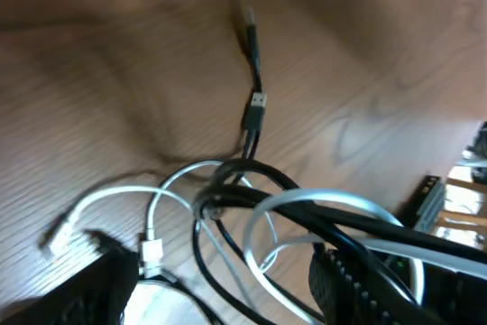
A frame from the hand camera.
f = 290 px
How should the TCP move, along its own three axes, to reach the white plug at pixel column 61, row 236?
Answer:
left: 101 mm, then down: 48 mm, then forward: 71 mm
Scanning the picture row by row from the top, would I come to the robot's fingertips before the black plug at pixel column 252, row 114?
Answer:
no
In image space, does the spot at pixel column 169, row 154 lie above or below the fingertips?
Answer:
above
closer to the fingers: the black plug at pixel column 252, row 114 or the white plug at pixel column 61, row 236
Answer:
white plug
